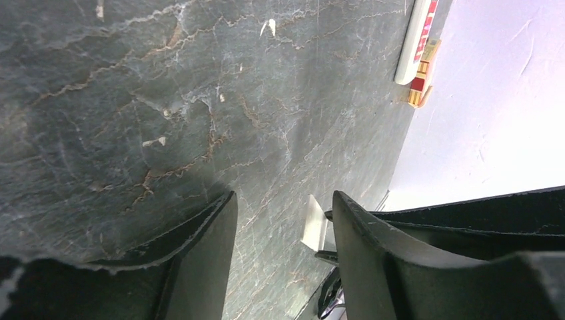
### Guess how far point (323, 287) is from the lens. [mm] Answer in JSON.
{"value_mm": 453}

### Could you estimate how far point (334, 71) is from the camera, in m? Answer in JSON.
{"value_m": 0.21}

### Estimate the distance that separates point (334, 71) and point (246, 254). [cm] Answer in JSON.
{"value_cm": 14}

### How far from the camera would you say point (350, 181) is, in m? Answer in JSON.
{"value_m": 0.36}

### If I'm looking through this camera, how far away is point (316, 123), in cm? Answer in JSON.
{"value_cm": 21}

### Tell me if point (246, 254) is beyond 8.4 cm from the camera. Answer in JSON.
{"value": true}

